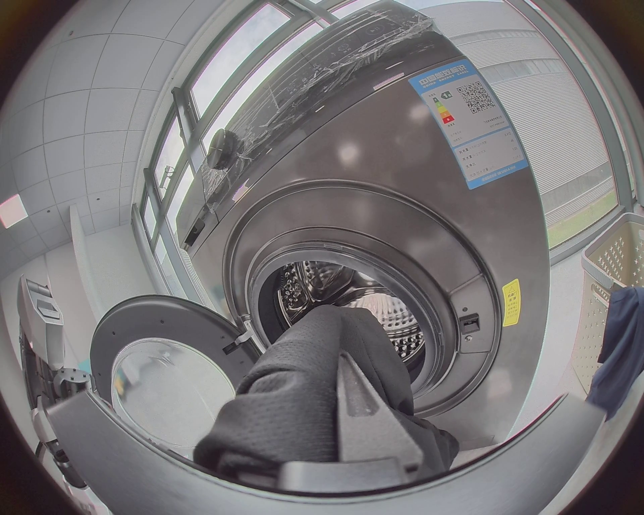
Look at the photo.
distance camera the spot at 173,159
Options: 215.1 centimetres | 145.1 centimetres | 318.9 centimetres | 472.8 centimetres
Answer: 145.1 centimetres
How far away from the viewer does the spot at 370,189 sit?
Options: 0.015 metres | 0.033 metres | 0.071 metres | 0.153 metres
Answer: 0.153 metres
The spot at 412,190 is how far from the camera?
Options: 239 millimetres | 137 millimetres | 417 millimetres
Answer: 137 millimetres
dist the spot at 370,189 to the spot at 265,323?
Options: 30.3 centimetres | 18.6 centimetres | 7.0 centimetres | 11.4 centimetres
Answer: 30.3 centimetres
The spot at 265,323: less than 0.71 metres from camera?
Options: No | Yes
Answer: Yes
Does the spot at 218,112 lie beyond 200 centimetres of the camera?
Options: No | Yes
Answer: No
